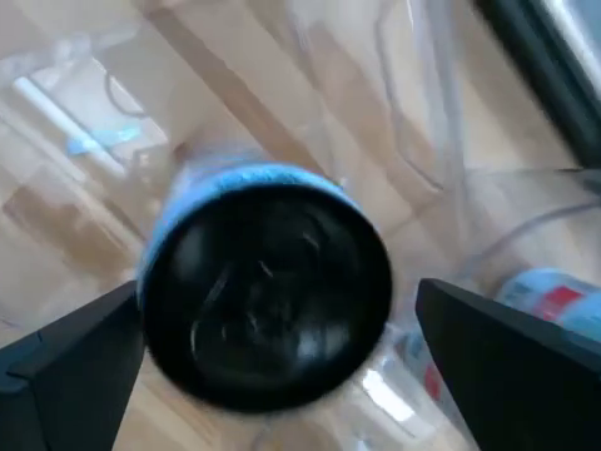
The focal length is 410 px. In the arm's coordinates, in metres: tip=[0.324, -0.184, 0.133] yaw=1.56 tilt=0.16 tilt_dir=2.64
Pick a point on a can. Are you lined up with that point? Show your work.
Can: pixel (266, 291)
Where the gripper would land: (289, 294)
Offset right in the image ~ -0.009 m
Offset up in the image ~ 0.009 m
Image right, in the arm's axes = (cos(yaw), sin(yaw)) = (cos(1.56), sin(1.56)) = (0.011, 1.000)
Image up, in the arm's axes = (-sin(yaw), cos(yaw)) = (-1.000, 0.011)
Move = offset right * image right + offset up * image up = -0.009 * (0.011, 1.000) + 0.009 * (-1.000, 0.011) = (-0.009, -0.009) m
New position = tip + move = (0.324, -0.184) + (-0.009, -0.009) = (0.315, -0.193) m
Distance to move = sqrt((-0.009)**2 + (-0.009)**2) = 0.013 m
Lined up (within 0.02 m)? 0.013 < 0.02, so yes
